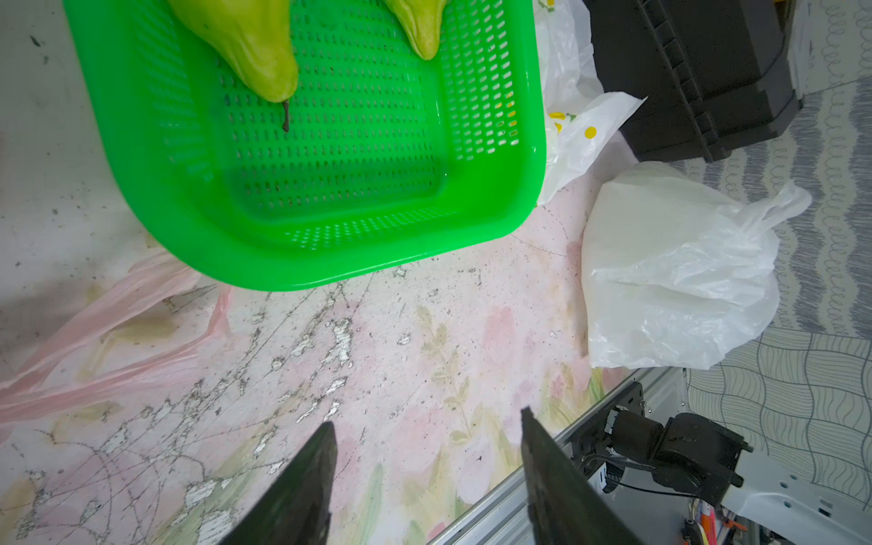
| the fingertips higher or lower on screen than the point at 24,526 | higher |
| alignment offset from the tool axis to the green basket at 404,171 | 2cm left and 3cm up |
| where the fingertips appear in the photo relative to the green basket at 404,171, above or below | below |
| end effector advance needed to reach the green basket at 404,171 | 23cm |
